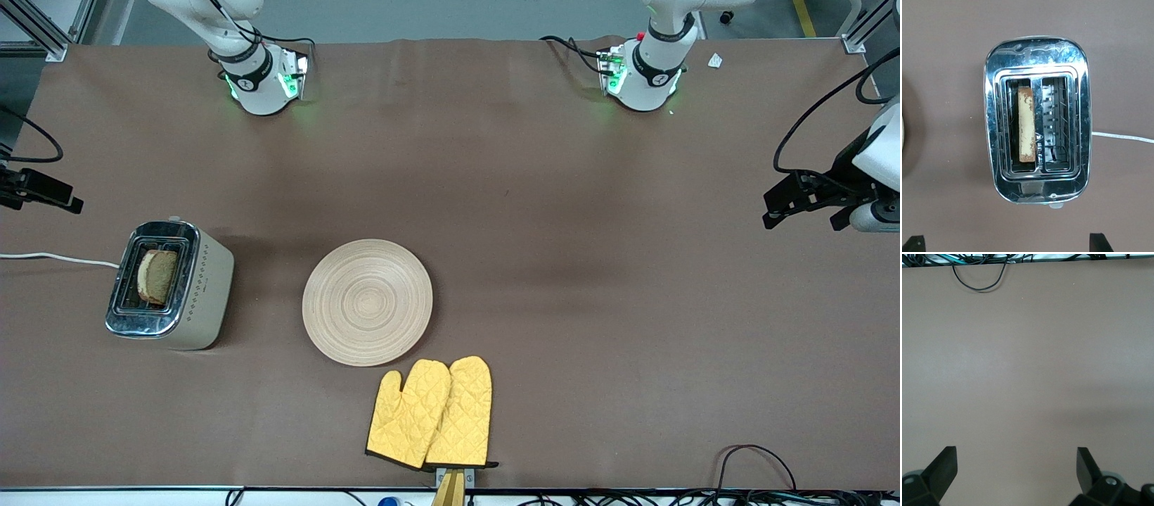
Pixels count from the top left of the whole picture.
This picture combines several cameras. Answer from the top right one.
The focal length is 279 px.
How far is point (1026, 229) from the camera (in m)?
0.639
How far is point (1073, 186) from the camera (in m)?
0.427
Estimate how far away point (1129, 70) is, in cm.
56.1
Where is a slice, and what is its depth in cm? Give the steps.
Location: (1025, 124)
Opposite edges: (1025, 86), (1027, 161)
Apparent size = sqrt((1027 - 1025)**2 + (161 - 86)**2) = 75 px
Real size ~ 10.4 cm
Depth = focal length * real size / apparent size = 279 * 10.4 / 75 = 38.7 cm
